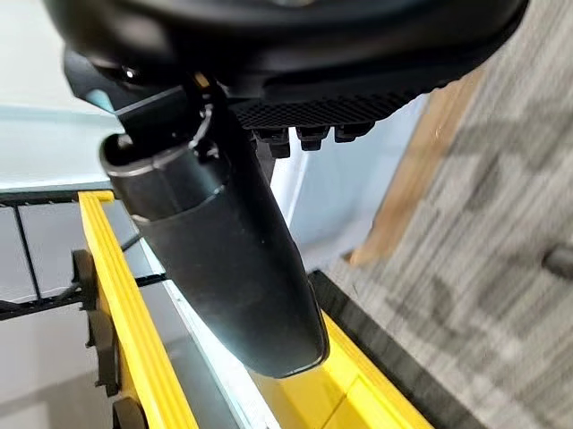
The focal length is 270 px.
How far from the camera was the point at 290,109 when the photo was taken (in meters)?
0.07

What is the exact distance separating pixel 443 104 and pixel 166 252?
2.056 ft

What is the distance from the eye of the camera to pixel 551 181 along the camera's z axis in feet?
1.64

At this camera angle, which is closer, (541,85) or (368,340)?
(541,85)

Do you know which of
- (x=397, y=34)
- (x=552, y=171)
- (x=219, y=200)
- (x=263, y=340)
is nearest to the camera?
(x=397, y=34)

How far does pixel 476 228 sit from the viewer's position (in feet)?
1.95

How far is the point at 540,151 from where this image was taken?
50.8 centimetres

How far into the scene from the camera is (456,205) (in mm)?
617

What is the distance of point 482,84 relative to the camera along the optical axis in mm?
561

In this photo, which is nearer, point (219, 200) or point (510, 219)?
point (219, 200)

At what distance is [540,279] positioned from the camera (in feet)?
1.71

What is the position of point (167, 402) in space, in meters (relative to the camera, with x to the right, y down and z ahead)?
(-0.198, 0.306, 0.458)

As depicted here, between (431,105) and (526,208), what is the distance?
279 mm

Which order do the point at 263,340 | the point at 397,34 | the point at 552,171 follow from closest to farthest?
the point at 397,34, the point at 263,340, the point at 552,171

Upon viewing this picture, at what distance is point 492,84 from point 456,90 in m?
0.08

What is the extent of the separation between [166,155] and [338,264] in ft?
2.87

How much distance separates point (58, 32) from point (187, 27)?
0.073ft

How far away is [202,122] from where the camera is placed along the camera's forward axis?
2.38 inches

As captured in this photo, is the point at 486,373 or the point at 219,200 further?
the point at 486,373

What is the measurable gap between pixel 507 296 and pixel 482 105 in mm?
403

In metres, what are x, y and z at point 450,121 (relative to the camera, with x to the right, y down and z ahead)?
(0.358, -0.218, 0.583)

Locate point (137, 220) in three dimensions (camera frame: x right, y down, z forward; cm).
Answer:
(-3.6, -0.1, 6.6)

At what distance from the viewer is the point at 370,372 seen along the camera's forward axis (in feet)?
2.07
